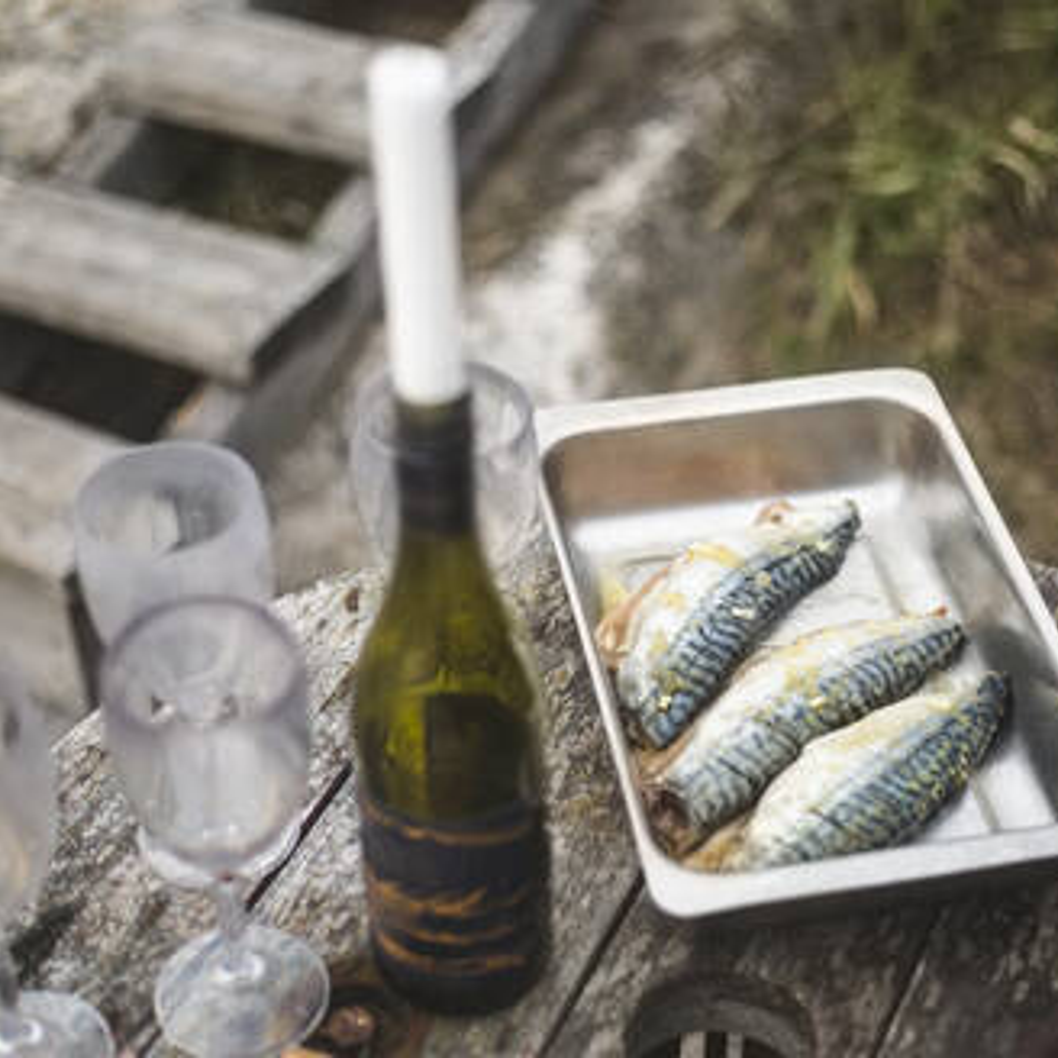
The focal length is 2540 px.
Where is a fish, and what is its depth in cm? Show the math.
Location: (791, 714)
Edge pixels: (649, 811), (943, 611)
Size in the image = √((943 - 649)² + (811 - 611)²) = 356 px
Real size ≈ 16.2 cm
Depth = focal length × real size / size in the image = 2540 × 16.2 / 356 = 115.6 cm
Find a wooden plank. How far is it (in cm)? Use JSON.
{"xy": [130, 275], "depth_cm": 208.9}
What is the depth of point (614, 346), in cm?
227.5
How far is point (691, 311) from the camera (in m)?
2.33
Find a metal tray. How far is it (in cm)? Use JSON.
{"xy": [888, 572], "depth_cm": 130.1}
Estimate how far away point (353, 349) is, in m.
2.23
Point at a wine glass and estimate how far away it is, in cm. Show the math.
Location: (172, 556)
Edge pixels: (166, 443), (191, 888)
Size in the image = √((191 - 166)² + (888 - 443)²) = 446 px
Real size ≈ 19.1 cm
Depth = focal length × real size / size in the image = 2540 × 19.1 / 446 = 108.8 cm
